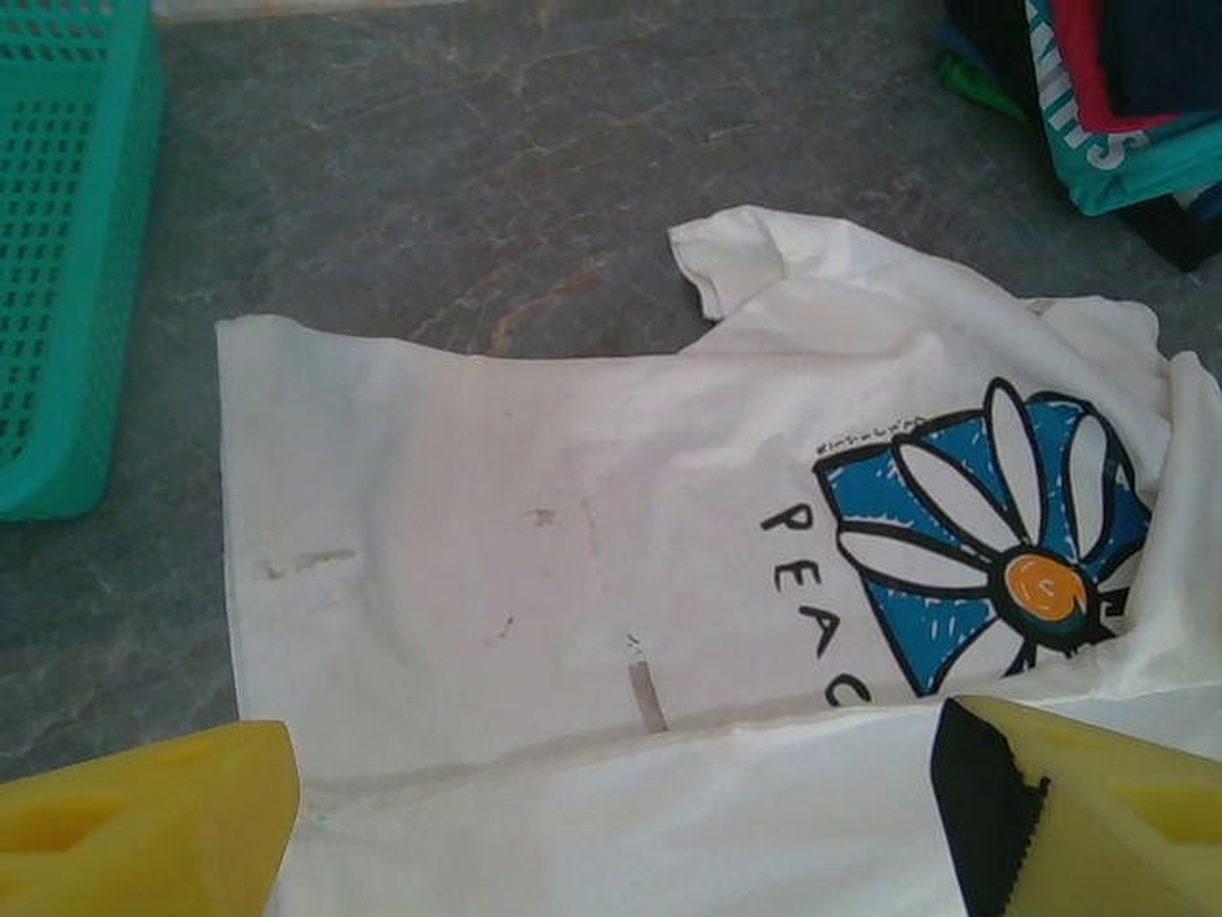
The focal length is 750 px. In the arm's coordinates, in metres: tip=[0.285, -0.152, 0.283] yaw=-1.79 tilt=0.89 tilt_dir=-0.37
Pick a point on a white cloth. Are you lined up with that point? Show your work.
White cloth: pixel (884, 495)
Spot straight below the gripper: (511, 784)
Error right in the image ≈ 0.200 m
Error up in the image ≈ 0.149 m
Image right, in the arm's axes = (cos(yaw), sin(yaw)) = (cos(-1.79), sin(-1.79)) = (-0.217, -0.976)
Image up, in the arm's axes = (-sin(yaw), cos(yaw)) = (0.976, -0.217)
Move = error right × image right + error up × image up = 0.200 × (-0.217, -0.976) + 0.149 × (0.976, -0.217) = (0.102, -0.228) m
Goal = tip + move = (0.285, -0.152) + (0.102, -0.228) = (0.387, -0.380) m
Distance to move = √(0.102² + (-0.228)²) = 0.250 m
Lined up (within 0.02 m)? 0.250 ≥ 0.02, so no
